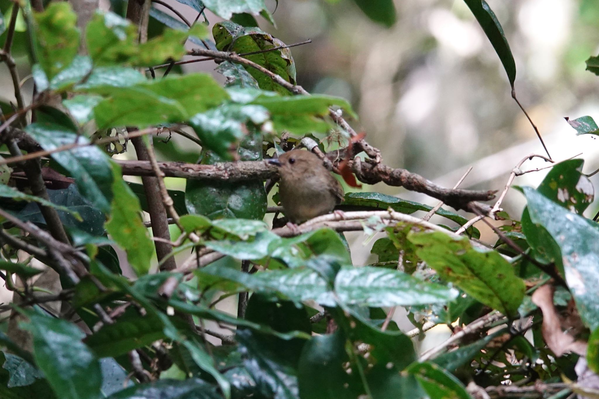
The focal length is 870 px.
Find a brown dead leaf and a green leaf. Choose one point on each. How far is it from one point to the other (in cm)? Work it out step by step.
Brown dead leaf: at (554, 325), depth ≈ 75.2 cm
Green leaf: at (344, 286), depth ≈ 70.8 cm
Difference in the image plane ≈ 18.8 cm
Depth difference = 75.2 - 70.8 = 4.4 cm
Straight-line distance = sqrt(difference in the image plane^2 + depth difference^2) = sqrt(18.8^2 + 4.4^2) = 19.3 cm
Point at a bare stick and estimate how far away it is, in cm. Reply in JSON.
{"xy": [463, 333], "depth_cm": 79.5}
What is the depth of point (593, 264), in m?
0.756
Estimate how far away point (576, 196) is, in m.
0.852
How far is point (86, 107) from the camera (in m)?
0.672
